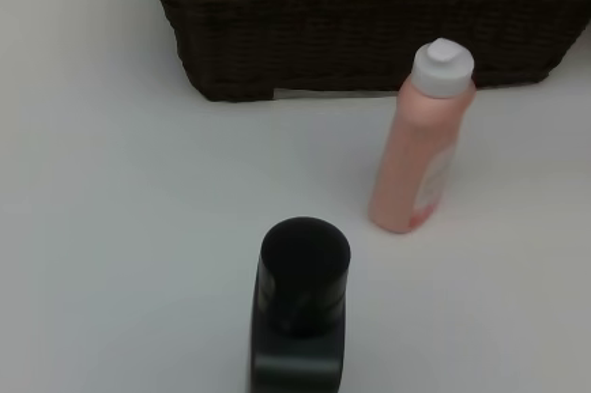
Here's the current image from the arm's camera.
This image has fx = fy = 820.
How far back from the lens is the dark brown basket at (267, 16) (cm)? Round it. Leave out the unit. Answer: 47
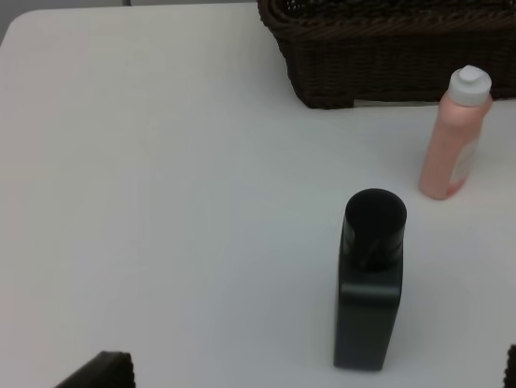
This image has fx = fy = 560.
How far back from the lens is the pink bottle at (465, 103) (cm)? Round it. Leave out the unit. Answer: 38
